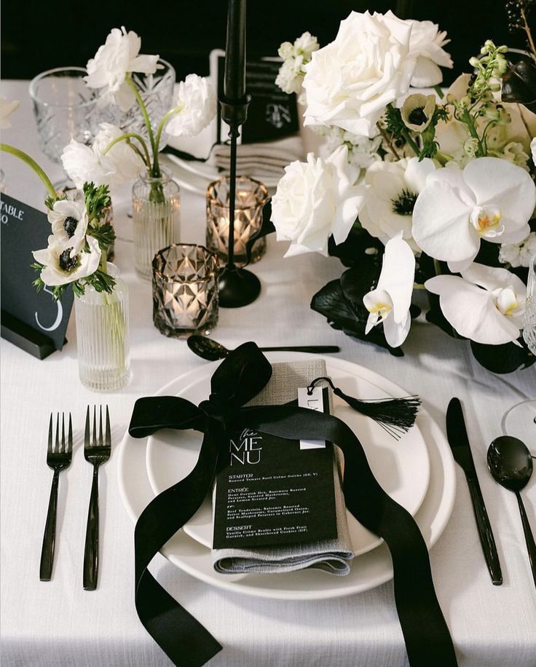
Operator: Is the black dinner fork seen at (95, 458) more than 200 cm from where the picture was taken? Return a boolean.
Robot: False
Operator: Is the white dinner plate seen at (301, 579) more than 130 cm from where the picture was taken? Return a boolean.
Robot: False
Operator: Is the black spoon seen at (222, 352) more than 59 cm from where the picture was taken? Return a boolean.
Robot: True
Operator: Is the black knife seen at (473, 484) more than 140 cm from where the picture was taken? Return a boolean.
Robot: False
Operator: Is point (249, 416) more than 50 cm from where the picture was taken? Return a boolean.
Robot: True
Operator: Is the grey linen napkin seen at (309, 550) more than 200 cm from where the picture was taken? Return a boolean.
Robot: False
